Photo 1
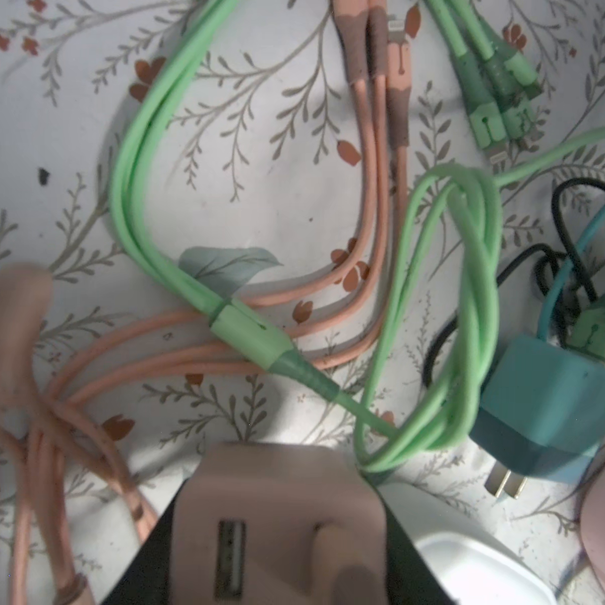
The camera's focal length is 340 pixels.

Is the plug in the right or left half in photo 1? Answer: right
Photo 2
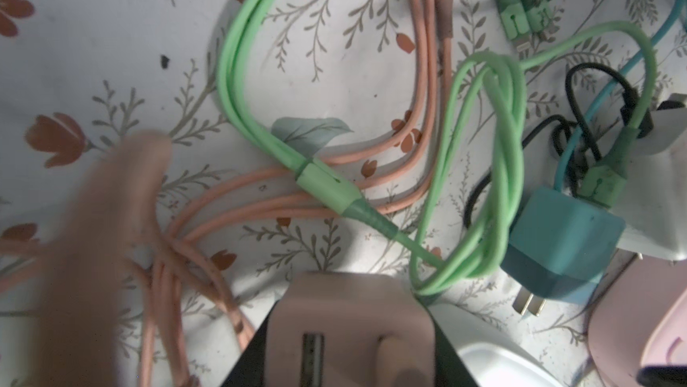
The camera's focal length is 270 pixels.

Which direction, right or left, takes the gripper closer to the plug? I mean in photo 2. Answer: right
